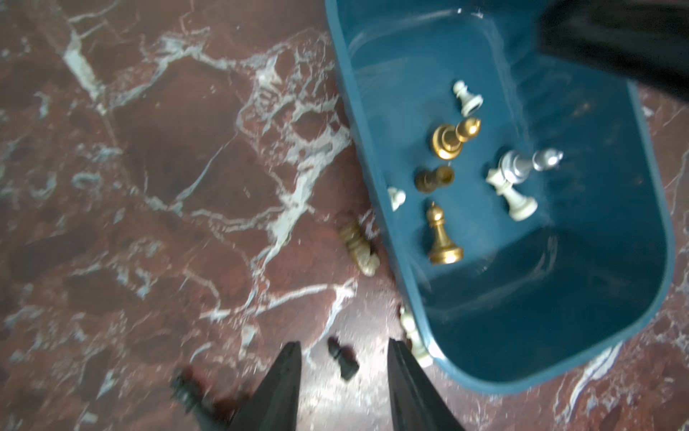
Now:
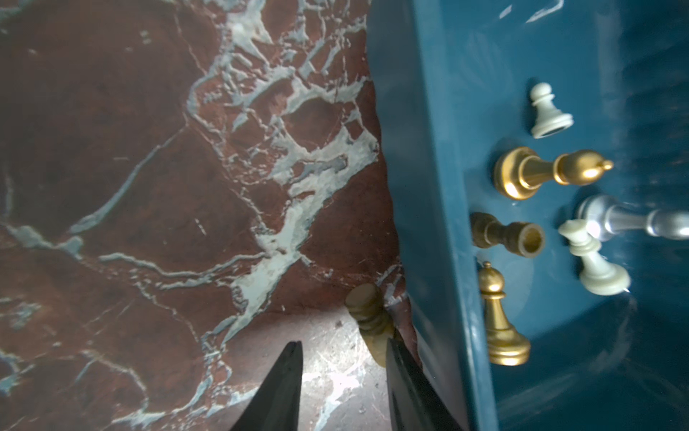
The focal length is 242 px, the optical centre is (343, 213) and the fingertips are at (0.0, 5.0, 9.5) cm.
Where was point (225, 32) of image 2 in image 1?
[255, 80]
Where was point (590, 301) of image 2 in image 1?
[521, 229]
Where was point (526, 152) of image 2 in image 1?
[446, 126]
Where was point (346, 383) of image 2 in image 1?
[345, 293]
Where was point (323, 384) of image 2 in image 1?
[329, 292]
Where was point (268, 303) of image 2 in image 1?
[290, 239]
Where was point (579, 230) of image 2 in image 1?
[495, 174]
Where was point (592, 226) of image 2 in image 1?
[506, 172]
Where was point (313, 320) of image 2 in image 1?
[318, 249]
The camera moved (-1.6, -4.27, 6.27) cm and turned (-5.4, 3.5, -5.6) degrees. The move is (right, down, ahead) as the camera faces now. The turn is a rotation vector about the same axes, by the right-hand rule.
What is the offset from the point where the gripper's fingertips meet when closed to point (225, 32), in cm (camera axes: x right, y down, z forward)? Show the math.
In image 1: (255, 80)
Lens distortion: small, but non-square pixels can throw off triangulation
Depth ~ 10.0 cm
Right of the camera ~ -4.9 cm
Down from the camera ~ -7.1 cm
From the fingertips = (right, down, depth) - fingertips = (-4.9, -7.1, 10.0) - (0.0, 5.0, 9.5) = (-4.9, -12.1, 0.5) cm
Would closing now pinch that exact spot? no
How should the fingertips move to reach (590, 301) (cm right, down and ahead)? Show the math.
In image 1: (521, 229)
Lens distortion: small
Corrected for the turn = (521, 229) rotated by (5.4, -3.5, 5.6) degrees = (497, 222)
Parallax in x = 497 - 590 = -93 px
Pixels from centre = 497 - 343 = 154 px
Depth = (focal length * move right - pixels from centre * move ahead) / parallax = (242 * (-1.6) - 154 * 6.27) / (-93) = (-387.2 - 965.58) / (-93) = -1352.78 / (-93) = 14.5 cm
Right of the camera ~ 14.9 cm
Down from the camera ~ 4.9 cm
From the fingertips = (right, down, depth) - fingertips = (14.9, 4.9, 14.5) - (0.0, 5.0, 9.5) = (14.9, -0.1, 5.0) cm
Would closing now pinch that exact spot? no
